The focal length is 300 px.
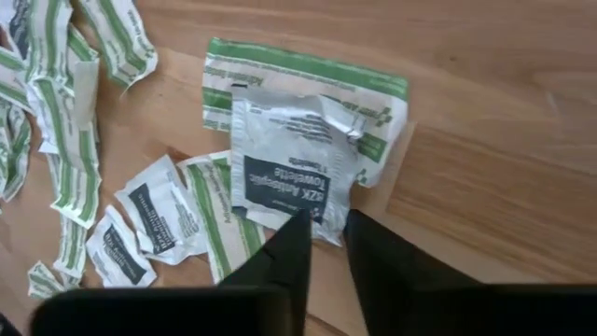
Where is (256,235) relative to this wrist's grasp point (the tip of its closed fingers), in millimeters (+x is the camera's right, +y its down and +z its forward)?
(-28, 7, 4)

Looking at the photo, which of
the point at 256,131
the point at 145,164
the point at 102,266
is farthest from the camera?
the point at 102,266

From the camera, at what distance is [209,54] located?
0.107 m

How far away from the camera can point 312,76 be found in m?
0.093

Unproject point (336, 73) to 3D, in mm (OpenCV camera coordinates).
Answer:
(10, -28, 90)

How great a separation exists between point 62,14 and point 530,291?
0.604 feet

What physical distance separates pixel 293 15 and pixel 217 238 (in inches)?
3.34

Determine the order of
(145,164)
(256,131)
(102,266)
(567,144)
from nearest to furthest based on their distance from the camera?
(567,144) < (256,131) < (145,164) < (102,266)

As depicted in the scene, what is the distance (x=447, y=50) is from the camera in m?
0.079

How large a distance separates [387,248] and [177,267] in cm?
9.9

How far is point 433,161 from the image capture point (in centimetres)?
8.6

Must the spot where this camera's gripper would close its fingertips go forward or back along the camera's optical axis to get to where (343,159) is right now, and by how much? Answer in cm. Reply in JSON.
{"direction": "back", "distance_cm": 1.7}

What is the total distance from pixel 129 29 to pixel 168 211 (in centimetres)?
7.5

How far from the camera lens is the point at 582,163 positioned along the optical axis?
0.237ft

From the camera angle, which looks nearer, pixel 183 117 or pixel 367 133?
pixel 367 133

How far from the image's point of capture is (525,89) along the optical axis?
7.4cm

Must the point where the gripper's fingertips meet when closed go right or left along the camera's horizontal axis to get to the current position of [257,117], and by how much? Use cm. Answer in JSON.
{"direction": "left", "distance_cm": 2.6}

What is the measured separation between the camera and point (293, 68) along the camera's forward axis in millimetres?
95

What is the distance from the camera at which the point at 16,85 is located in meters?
0.153

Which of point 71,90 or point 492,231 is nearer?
point 492,231

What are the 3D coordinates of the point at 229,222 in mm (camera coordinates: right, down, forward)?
(-29, 21, 116)

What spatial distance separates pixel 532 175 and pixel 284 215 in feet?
0.238

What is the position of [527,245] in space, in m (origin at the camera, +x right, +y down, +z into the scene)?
(0.060, 0.020, 0.080)

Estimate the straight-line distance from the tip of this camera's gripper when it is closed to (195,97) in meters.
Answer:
0.068

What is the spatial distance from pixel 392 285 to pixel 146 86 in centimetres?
11.5

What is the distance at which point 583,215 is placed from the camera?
0.074 m

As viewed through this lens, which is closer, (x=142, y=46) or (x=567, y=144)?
(x=567, y=144)
